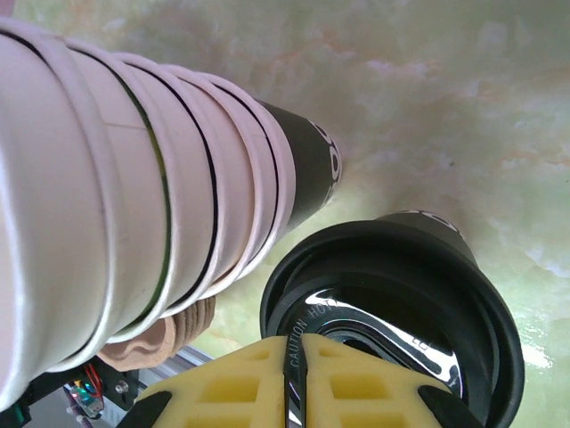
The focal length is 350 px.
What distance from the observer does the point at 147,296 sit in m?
0.085

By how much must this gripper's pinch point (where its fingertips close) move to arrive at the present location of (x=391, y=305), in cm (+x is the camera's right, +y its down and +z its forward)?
(2.9, -1.0, 0.9)

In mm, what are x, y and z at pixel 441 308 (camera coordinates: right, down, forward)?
(43, 26, 96)

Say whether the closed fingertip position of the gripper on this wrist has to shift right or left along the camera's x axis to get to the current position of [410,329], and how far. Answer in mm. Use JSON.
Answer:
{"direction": "right", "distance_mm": 34}

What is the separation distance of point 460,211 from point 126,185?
18.5 cm

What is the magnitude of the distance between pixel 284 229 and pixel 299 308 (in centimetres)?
3.9

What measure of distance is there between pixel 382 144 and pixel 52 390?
1.352ft

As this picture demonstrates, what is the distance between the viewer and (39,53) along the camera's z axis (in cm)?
6.6

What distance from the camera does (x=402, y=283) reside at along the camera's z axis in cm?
10.1

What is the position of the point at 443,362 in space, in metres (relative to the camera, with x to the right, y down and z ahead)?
(0.044, 0.041, 0.096)

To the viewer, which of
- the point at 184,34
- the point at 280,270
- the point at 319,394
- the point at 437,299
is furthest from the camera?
the point at 184,34

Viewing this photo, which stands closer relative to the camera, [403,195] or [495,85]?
[495,85]

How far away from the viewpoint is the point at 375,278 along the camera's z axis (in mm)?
104

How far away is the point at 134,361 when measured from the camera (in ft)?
0.761

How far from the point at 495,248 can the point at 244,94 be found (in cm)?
16.2

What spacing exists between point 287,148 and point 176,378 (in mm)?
91

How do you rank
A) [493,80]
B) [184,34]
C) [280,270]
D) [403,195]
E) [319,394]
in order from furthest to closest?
[184,34], [403,195], [493,80], [280,270], [319,394]

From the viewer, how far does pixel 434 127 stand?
19.7 centimetres

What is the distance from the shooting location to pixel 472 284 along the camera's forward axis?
0.335ft

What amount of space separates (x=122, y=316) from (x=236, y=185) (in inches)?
1.82

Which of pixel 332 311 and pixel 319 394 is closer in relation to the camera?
pixel 319 394

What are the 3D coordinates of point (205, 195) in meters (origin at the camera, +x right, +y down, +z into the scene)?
(-0.022, -0.005, 0.093)

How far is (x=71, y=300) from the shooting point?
0.062 meters

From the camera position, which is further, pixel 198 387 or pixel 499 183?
pixel 499 183

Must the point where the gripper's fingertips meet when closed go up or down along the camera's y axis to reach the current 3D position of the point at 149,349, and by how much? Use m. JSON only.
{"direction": "down", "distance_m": 0.052}

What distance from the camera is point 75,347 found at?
73 mm

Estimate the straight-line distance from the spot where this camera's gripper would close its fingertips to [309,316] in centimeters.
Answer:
2.4
